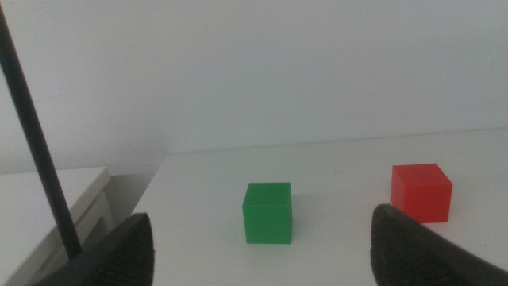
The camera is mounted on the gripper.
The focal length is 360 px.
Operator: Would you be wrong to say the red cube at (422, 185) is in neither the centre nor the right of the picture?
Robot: yes
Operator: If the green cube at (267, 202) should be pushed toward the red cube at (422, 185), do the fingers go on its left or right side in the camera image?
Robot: left
